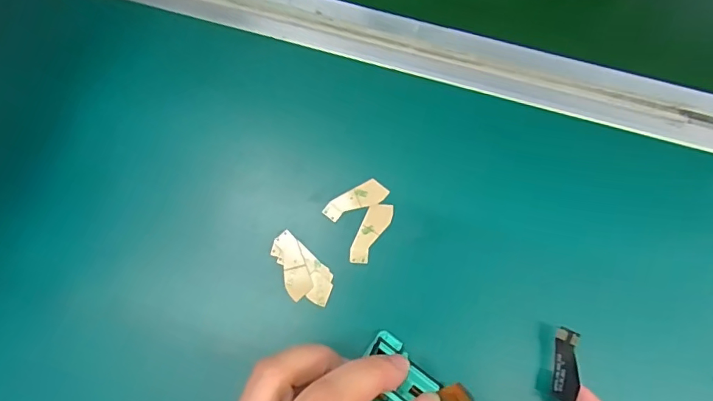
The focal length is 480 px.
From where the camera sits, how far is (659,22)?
1.163 feet

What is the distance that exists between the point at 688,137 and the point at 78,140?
1.399 feet

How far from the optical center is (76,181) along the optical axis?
0.396 metres

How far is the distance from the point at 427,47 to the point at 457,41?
0.060 ft

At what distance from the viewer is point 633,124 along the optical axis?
289 mm

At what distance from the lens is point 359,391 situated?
19.2 centimetres

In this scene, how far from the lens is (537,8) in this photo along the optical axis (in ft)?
1.181

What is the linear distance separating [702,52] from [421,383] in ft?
1.012

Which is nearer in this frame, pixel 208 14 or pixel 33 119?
pixel 208 14

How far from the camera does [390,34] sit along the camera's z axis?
0.992ft

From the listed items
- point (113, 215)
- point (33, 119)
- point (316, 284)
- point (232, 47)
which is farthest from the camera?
point (113, 215)

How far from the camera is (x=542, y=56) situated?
0.298m

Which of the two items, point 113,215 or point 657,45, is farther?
point 113,215

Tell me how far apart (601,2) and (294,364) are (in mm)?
338

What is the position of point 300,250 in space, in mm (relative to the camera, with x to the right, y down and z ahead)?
(-31, 27, 267)

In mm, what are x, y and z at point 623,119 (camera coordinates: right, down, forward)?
(159, -48, 289)

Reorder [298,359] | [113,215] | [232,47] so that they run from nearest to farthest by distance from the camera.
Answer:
[298,359]
[232,47]
[113,215]

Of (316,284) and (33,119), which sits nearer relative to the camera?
(316,284)

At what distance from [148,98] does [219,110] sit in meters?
0.052

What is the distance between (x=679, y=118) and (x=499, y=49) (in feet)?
0.373

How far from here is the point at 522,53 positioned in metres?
0.298

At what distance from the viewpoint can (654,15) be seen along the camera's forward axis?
0.355m

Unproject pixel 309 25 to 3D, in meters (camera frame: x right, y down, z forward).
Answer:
(-0.029, -0.108, 0.299)
